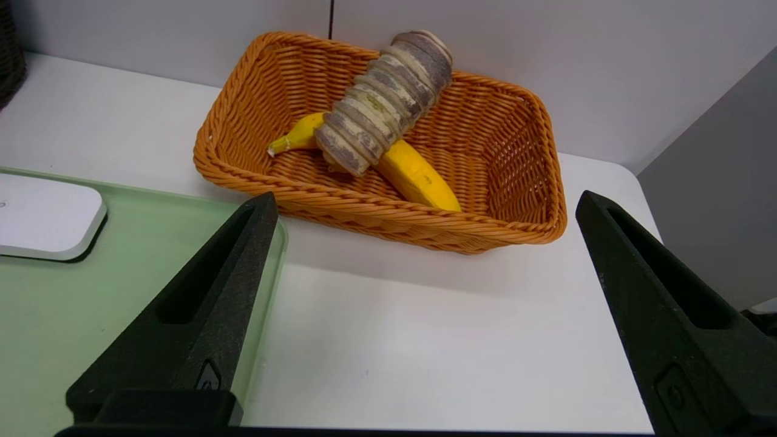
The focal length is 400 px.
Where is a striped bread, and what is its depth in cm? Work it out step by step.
Location: (383, 103)
Edges: (328, 160), (442, 42)
Size in pixels = sqrt((442 - 328)^2 + (160 - 42)^2) = 164 px
Physical size: about 15.4 cm
Depth = focal length * physical size / size in pixels = 400 * 15.4 / 164 = 37.6 cm
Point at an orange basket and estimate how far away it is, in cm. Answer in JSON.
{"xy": [522, 176], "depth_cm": 38.0}
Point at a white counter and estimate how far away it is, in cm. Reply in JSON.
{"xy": [425, 340], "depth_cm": 32.5}
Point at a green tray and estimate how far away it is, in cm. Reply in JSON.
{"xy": [121, 292], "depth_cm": 30.0}
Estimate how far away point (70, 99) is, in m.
0.402
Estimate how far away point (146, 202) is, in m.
0.346
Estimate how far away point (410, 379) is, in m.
0.305
